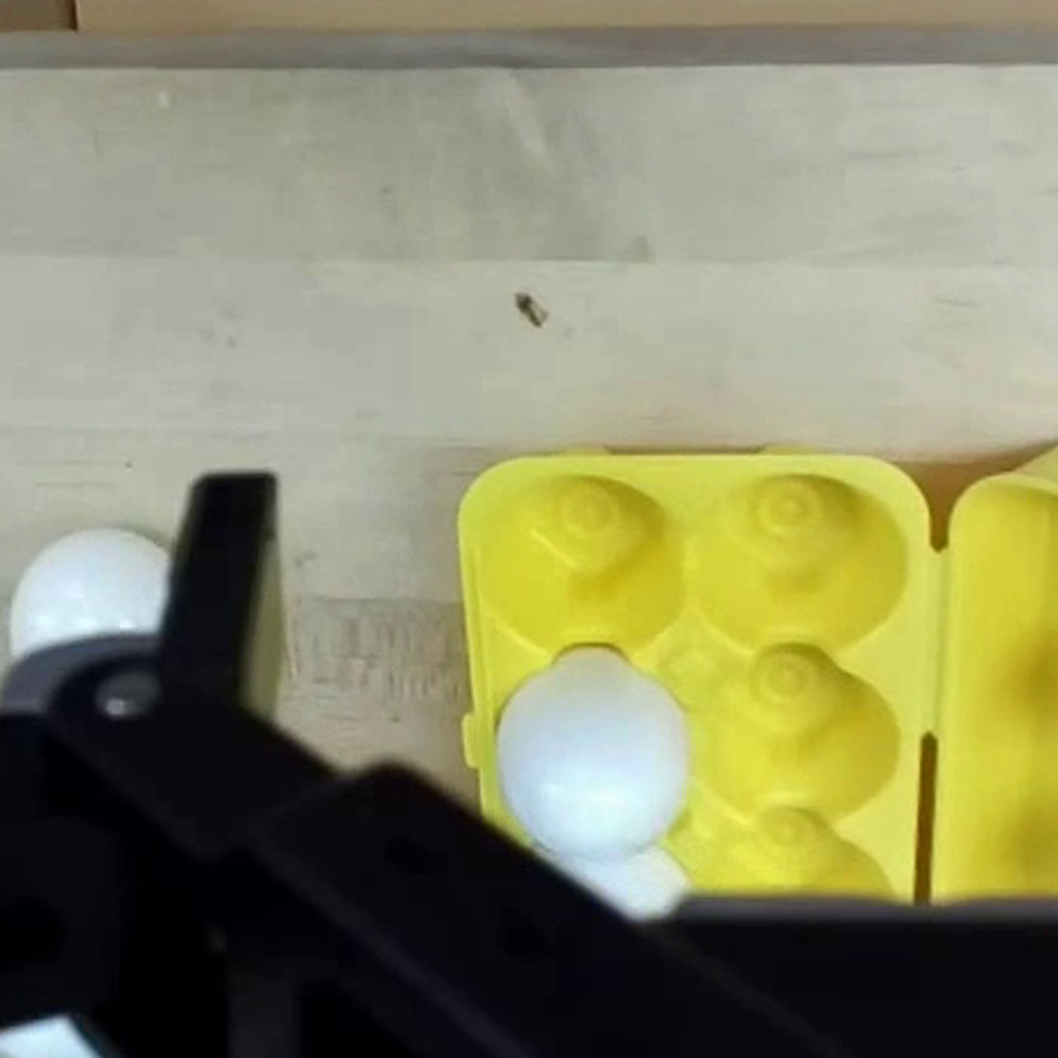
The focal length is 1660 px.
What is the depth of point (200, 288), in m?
0.39
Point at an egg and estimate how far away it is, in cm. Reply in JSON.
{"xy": [596, 739], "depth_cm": 36.5}
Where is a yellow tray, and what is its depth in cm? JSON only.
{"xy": [927, 698], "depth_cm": 37.5}
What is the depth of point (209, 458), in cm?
40.9
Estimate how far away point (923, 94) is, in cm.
34.8
